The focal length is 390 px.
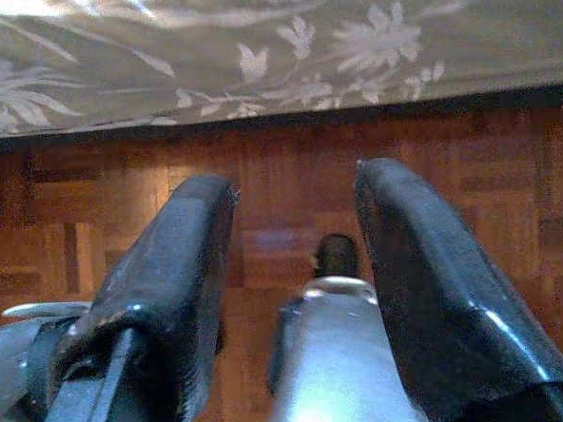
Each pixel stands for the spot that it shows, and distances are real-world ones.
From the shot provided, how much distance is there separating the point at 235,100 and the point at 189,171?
0.896ft

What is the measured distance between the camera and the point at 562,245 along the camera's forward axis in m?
0.684

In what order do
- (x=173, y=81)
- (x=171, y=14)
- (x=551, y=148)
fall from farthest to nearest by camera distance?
(x=551, y=148)
(x=173, y=81)
(x=171, y=14)

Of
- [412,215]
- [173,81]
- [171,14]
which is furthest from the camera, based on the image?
[173,81]

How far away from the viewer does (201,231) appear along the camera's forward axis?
2.61 inches

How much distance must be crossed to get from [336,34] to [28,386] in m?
0.387

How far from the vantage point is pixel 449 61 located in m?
0.430

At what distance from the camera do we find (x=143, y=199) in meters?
0.716

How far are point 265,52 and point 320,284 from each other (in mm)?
234

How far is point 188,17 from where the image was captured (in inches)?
12.84

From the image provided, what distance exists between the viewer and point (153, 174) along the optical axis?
0.711m

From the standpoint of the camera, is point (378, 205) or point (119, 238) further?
point (119, 238)

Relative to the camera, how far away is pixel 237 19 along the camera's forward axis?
33.4cm

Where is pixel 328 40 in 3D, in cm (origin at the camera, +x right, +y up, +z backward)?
(4.6, 17.0, -38.0)

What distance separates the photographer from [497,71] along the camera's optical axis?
17.69 inches

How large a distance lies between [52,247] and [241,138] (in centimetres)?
41.0

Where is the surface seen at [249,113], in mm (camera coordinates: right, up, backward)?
(-42, 127, -500)

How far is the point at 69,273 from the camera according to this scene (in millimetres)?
724

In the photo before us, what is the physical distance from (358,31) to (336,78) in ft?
0.261

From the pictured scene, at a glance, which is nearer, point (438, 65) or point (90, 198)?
point (438, 65)

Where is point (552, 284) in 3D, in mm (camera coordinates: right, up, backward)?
(489, -133, -684)

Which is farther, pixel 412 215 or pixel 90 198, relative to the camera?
pixel 90 198

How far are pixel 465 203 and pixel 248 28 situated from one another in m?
0.526
